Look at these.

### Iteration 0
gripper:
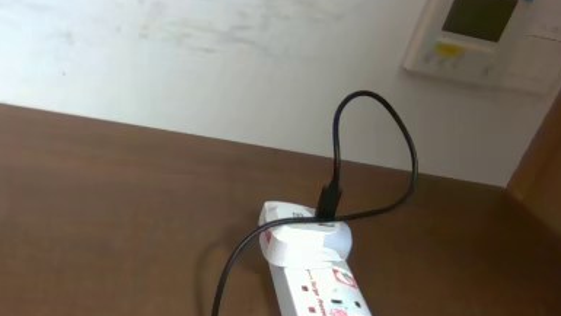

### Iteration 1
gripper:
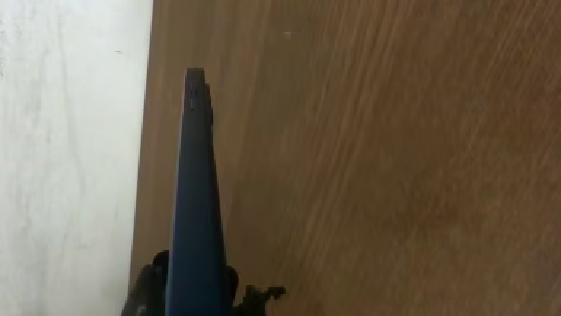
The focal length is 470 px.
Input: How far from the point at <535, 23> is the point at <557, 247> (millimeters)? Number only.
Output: 114
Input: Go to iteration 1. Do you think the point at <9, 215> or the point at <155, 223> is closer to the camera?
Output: point at <9, 215>
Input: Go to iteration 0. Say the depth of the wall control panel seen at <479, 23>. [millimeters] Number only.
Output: 655
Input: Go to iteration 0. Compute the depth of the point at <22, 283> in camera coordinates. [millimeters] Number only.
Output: 307
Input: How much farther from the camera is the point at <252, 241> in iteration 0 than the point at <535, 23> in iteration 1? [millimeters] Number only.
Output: 186
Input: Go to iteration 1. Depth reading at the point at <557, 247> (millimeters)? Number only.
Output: 268
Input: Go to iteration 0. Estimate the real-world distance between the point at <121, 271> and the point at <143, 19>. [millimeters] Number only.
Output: 327
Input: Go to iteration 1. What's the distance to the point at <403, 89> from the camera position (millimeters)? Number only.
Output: 308
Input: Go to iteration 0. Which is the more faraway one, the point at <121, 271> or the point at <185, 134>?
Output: point at <185, 134>
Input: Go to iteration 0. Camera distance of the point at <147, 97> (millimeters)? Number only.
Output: 594
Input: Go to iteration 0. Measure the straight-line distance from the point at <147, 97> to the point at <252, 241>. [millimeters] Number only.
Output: 261
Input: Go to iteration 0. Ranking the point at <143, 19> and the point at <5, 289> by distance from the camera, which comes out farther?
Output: point at <143, 19>
